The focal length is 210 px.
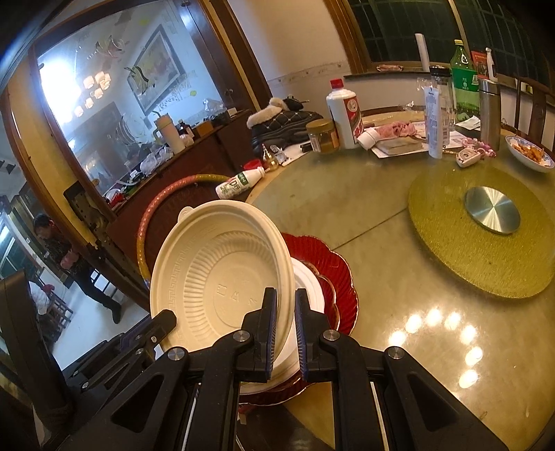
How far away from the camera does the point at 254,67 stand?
4.321 feet

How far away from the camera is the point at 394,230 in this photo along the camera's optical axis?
0.311m

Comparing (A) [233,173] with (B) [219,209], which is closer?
(B) [219,209]

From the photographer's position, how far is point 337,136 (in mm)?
493

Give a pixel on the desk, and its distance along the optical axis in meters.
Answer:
[382, 278], 0.266 meters

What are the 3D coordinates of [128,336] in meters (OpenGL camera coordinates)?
(-0.129, -0.081, -0.128)

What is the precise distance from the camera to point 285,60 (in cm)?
137.2

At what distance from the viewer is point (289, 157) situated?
626mm

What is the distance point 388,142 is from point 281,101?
1.273 ft

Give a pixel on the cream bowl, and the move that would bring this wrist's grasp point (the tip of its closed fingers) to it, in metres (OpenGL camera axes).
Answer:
(222, 274), offset (-0.058, 0.003, -0.062)

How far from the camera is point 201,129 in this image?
1.181 meters

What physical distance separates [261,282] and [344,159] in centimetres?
43.1

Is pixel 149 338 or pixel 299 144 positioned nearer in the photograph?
pixel 149 338

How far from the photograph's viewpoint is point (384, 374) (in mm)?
63

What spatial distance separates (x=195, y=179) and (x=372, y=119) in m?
0.961

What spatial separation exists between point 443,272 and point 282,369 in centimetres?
24.4

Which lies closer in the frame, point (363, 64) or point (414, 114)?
point (414, 114)

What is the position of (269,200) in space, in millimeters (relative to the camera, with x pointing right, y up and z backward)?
(-30, 86, -468)

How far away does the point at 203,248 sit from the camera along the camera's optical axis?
0.190 meters
